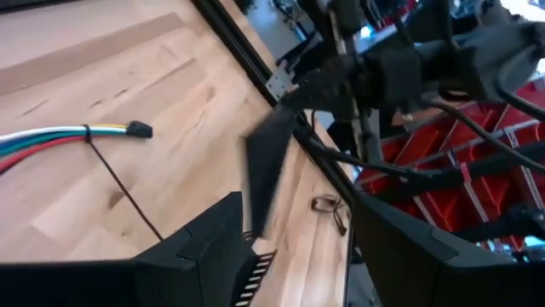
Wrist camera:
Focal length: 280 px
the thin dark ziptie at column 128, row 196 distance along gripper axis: 19.9 cm.
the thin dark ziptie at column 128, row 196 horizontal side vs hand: Left.
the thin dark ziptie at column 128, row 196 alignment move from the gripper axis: 18.9 cm left, 10.4 cm down.
